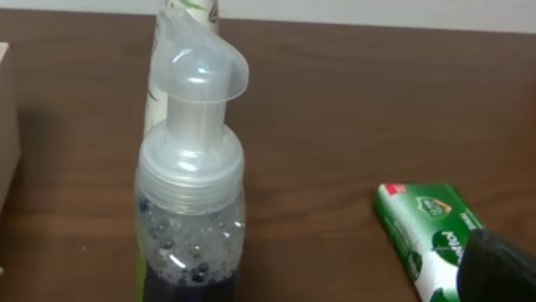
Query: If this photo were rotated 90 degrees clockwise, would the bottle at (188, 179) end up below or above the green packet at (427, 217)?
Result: Above
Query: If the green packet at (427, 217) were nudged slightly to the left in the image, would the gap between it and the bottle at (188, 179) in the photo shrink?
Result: Yes
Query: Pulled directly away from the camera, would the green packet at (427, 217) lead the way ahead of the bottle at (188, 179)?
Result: Yes
